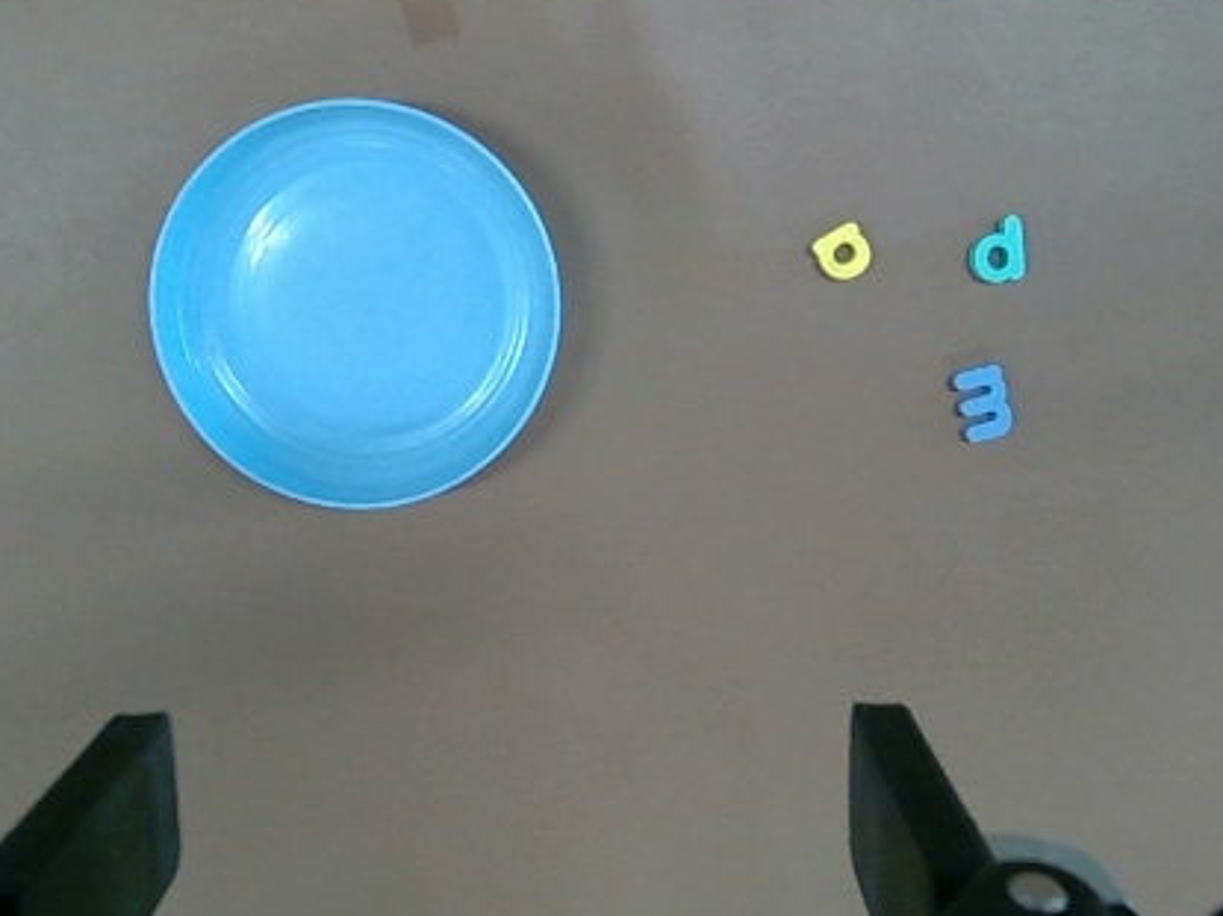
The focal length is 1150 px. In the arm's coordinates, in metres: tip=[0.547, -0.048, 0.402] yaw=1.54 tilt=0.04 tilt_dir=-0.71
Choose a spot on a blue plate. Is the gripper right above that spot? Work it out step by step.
Blue plate: at (352, 307)
Going straight down, the gripper lands at: (588, 328)
Gap right in the picture ≈ -0.116 m
Gap up in the picture ≈ 0.013 m
Picture right, in the arm's axes = (cos(yaw), sin(yaw)) = (cos(1.54), sin(1.54)) = (0.031, 1.000)
Picture up, in the arm's axes = (-sin(yaw), cos(yaw)) = (-1.000, 0.031)
Move = gap right · picture right + gap up · picture up = -0.116 · (0.031, 1.000) + 0.013 · (-1.000, 0.031) = (-0.017, -0.116) m
New position = tip + move = (0.547, -0.048) + (-0.017, -0.116) = (0.530, -0.164) m
Distance to move = √((-0.017)² + (-0.116)²) = 0.117 m
Lined up (within 0.02 m)? 0.117 ≥ 0.02, so no
